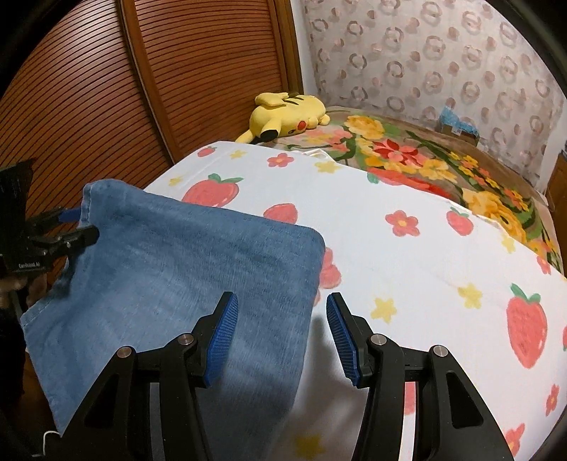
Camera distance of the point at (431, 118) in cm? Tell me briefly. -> 121.0 cm, roughly.
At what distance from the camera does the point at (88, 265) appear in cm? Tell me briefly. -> Looks like 15.7 cm.
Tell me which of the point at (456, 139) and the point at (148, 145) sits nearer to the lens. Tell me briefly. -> Looks like the point at (148, 145).
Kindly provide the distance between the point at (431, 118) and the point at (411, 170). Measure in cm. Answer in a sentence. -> I'd say 104.7 cm.
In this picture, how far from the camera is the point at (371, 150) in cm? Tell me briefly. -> Depth: 80.4 cm.
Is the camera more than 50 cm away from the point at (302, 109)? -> yes
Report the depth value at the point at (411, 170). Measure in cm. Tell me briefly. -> Roughly 71.1 cm.
